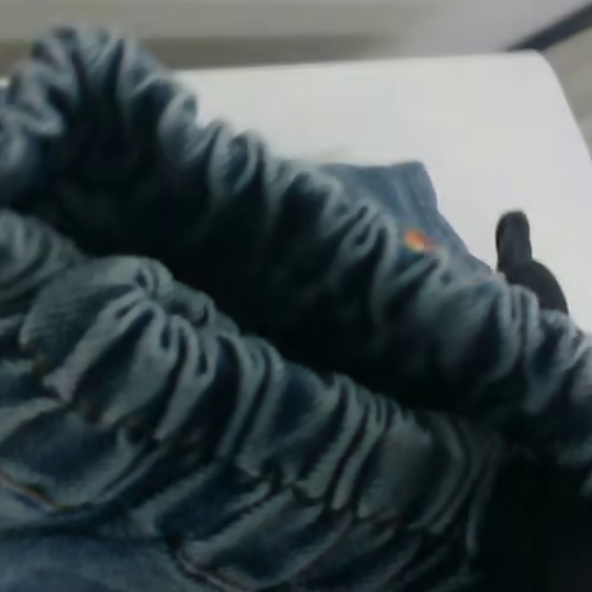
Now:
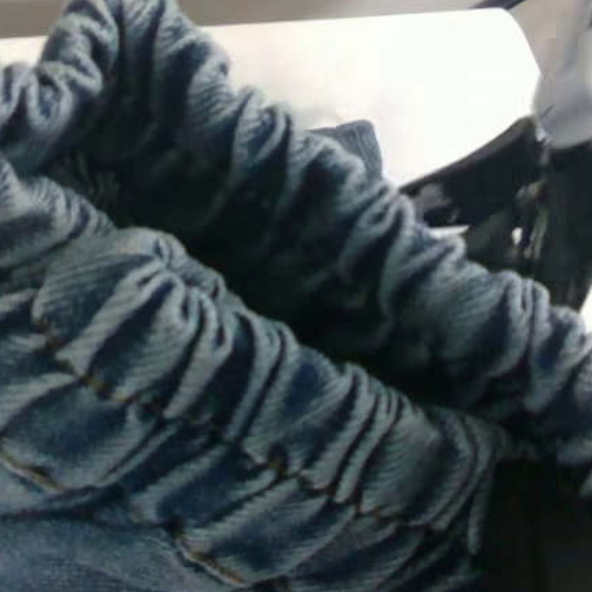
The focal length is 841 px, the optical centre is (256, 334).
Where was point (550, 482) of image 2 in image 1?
on the gripper
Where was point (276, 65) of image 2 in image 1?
[328, 106]
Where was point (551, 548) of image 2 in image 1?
on the gripper
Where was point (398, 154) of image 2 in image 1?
[441, 193]
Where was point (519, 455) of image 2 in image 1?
moved
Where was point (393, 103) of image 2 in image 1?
[437, 144]
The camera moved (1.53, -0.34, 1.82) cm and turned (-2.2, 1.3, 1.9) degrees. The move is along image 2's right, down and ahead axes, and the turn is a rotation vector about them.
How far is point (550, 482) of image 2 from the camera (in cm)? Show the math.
Same point in image 1: it moves with the camera, so can't triangulate
Estimated depth ≈ 11.5 cm
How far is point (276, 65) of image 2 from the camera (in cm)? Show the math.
Same point in image 1: (328, 106)
Lens distortion: small
With the camera's turn undone = (328, 106) rotated by (2.2, -1.3, -1.9) degrees = (301, 69)
Parallax in x = 301 - 276 = 25 px
Pixels from centre = 301 - 256 = 45 px
Depth = (focal length * move right - pixels from centre * move ahead) / parallax = (841 * 1.53 - 45 * 1.82) / 25 = (1286.73 - 81.9) / 25 = 1204.83 / 25 = 48.2 cm
